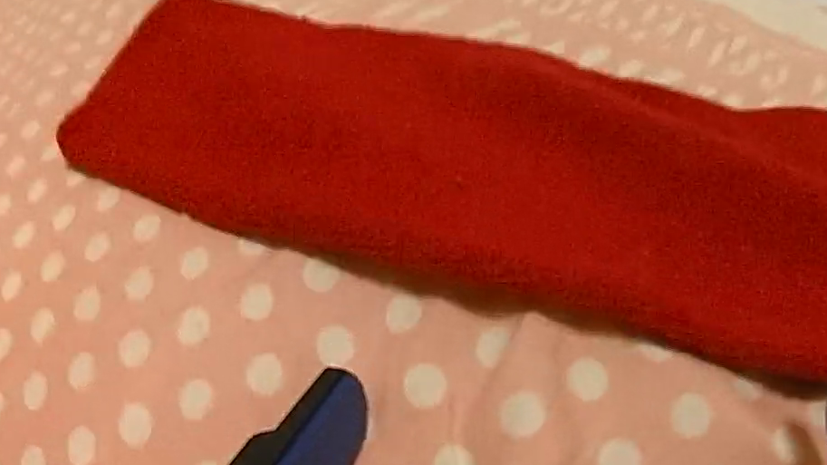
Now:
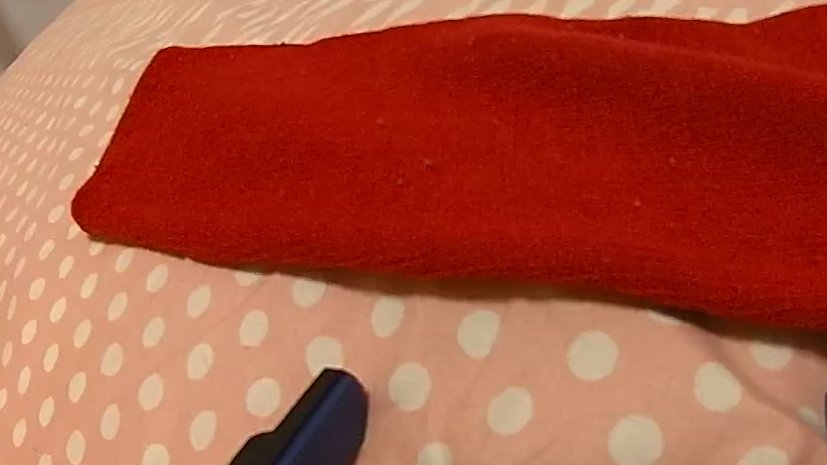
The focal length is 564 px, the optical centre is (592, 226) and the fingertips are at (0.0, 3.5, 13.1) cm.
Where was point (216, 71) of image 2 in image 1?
[228, 27]
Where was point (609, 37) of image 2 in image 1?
[626, 100]
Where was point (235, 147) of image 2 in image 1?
[246, 111]
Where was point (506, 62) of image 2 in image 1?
[530, 99]
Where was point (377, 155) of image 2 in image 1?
[398, 155]
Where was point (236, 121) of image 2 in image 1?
[248, 84]
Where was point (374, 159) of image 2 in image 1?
[395, 158]
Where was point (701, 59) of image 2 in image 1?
[705, 136]
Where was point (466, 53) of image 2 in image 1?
[491, 79]
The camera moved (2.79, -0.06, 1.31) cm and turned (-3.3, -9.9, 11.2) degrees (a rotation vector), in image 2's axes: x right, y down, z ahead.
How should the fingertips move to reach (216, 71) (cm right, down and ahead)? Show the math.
In image 1: (228, 27)
Lens distortion: significant, but it mostly cancels in the depth
Without the rotation = (228, 27) rotated by (3.3, 9.9, -11.2) degrees = (317, 71)
Parallax in x = 317 - 216 = 101 px
Pixels from centre = 317 - 592 = -275 px
Depth = (focal length × move right - pixels from centre × move ahead) / parallax = (564 × 2.79 - (-275) × 1.31) / 101 = (1573.56 - (-360.25)) / 101 = 1933.81 / 101 = 19.1 cm
Right of the camera ≈ -15.7 cm
Down from the camera ≈ -6.5 cm
Offset = (right, down, depth) - fingertips = (-15.7, -6.5, 19.1) - (0.0, 3.5, 13.1) = (-15.7, -10.0, 6.0) cm
Between the fingers? no
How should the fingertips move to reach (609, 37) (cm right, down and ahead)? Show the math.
In image 1: (626, 100)
Lens distortion: small
Without the rotation = (626, 100) rotated by (3.3, 9.9, -11.2) degrees = (697, 48)
Parallax in x = 697 - 609 = 88 px
Pixels from centre = 697 - 592 = 105 px
Depth = (focal length × move right - pixels from centre × move ahead) / parallax = (564 × 2.79 - 105 × 1.31) / 88 = (1573.56 - 137.55) / 88 = 1436.01 / 88 = 16.3 cm
Right of the camera ≈ 0.5 cm
Down from the camera ≈ -5.6 cm
Offset = (right, down, depth) - fingertips = (0.5, -5.6, 16.3) - (0.0, 3.5, 13.1) = (0.5, -9.1, 3.2) cm
Between the fingers? no
